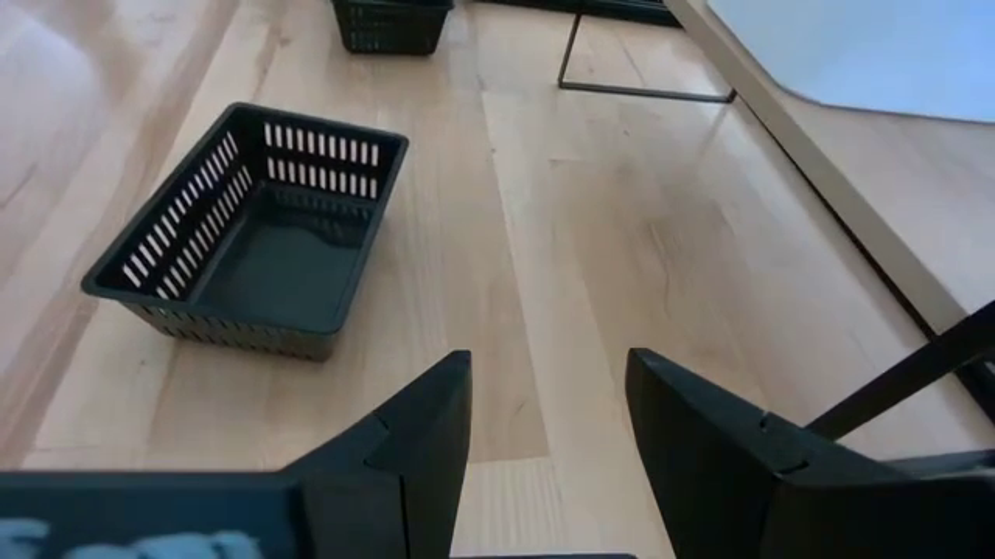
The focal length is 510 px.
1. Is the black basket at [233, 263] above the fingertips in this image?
Yes.
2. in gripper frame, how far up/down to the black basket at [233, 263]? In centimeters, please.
Move the gripper 3.7 centimeters down.
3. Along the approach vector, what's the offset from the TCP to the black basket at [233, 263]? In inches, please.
Around 7.3 inches forward.
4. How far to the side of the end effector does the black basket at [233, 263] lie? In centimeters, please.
Around 16.7 centimeters to the left.
